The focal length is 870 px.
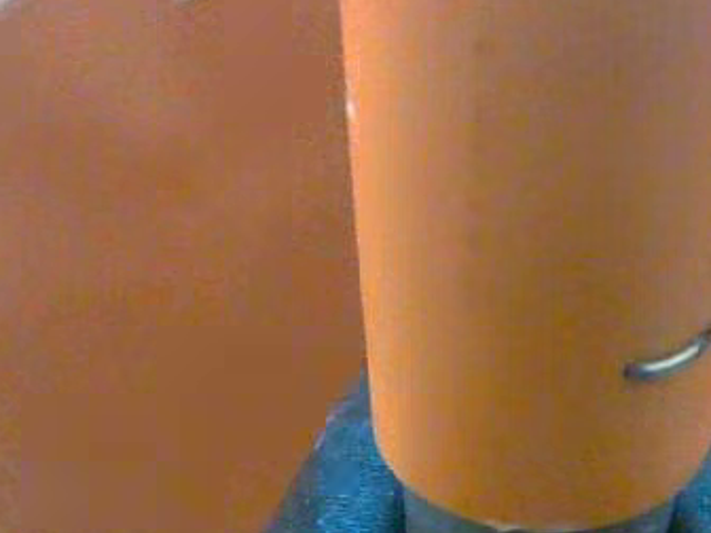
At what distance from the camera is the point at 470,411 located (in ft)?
0.178

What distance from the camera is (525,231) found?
5.2 cm

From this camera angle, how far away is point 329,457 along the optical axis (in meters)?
0.071

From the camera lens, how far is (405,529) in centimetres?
6.5

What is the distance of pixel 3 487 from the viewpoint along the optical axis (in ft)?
2.387

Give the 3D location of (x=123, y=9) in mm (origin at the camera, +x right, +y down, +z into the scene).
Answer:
(-138, -154, 556)

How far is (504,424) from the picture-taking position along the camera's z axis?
0.054 meters

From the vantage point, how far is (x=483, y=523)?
0.189 ft

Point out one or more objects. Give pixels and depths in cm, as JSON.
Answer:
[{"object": "broom handle", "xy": [563, 170], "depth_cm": 5.0}]

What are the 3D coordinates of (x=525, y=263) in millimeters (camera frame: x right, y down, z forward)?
(10, 0, 52)

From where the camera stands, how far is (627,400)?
52 mm
